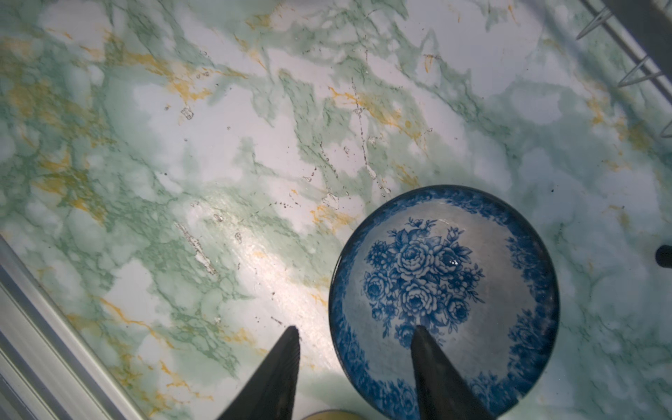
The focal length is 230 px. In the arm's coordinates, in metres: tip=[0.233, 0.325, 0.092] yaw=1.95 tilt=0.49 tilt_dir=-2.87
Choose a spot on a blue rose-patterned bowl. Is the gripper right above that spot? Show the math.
Blue rose-patterned bowl: pixel (444, 263)
Spot straight below the gripper: (346, 306)
Error right in the image ≈ 0.071 m
Error up in the image ≈ 0.015 m
Image right, in the arm's axes = (cos(yaw), sin(yaw)) = (cos(1.95), sin(1.95)) = (-0.370, 0.929)
Image up, in the arm's axes = (-sin(yaw), cos(yaw)) = (-0.929, -0.370)
Move = error right · image right + error up · image up = 0.071 · (-0.370, 0.929) + 0.015 · (-0.929, -0.370) = (-0.040, 0.060) m
Target = tip + move = (0.233, 0.325) + (-0.040, 0.060) = (0.193, 0.385) m
Length of the move = √((-0.040)² + 0.060²) = 0.072 m
Lined up (within 0.02 m)? 0.072 ≥ 0.02, so no
